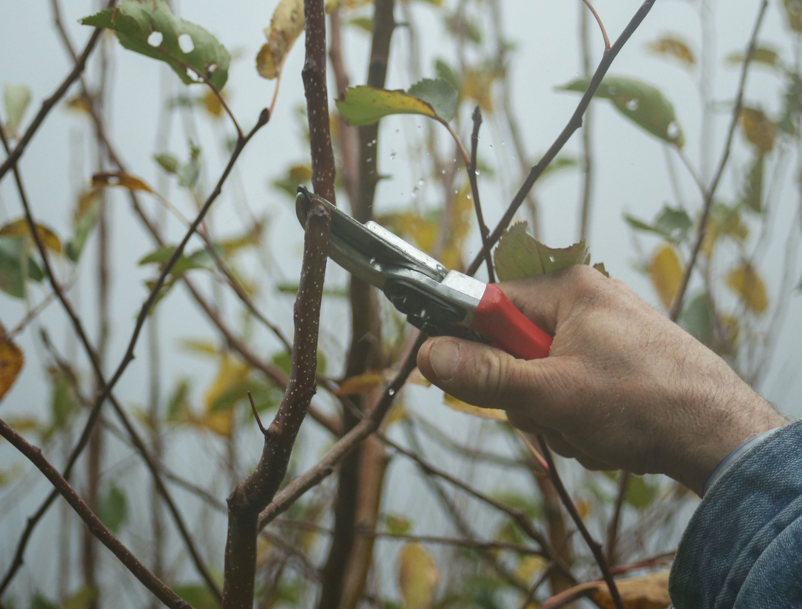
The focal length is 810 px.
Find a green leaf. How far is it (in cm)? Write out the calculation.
Pixel: (637, 105)
Endpoints: (579, 78), (682, 130)
Size in pixels = sqrt((682 - 579)^2 + (130 - 78)^2) = 115 px
Physical size: about 6.5 cm
Distance from the camera = focal length * physical size / size in pixels = 810 * 6.5 / 115 = 45.8 cm
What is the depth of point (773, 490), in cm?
39.4
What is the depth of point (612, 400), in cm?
39.2
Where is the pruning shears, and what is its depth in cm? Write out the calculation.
Pixel: (427, 284)
Endpoints: (295, 207), (548, 354)
Size in pixels = sqrt((548 - 295)^2 + (354 - 207)^2) = 293 px
Physical size: about 14.1 cm
Distance from the camera = focal length * physical size / size in pixels = 810 * 14.1 / 293 = 39.0 cm
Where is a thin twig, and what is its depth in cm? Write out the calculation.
Pixel: (475, 192)
Endpoints: (474, 109), (490, 282)
Size in pixels = sqrt((490 - 474)^2 + (282 - 109)^2) = 174 px
Physical size: about 8.3 cm
Distance from the camera = focal length * physical size / size in pixels = 810 * 8.3 / 174 = 38.6 cm
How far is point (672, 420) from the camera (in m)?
0.396
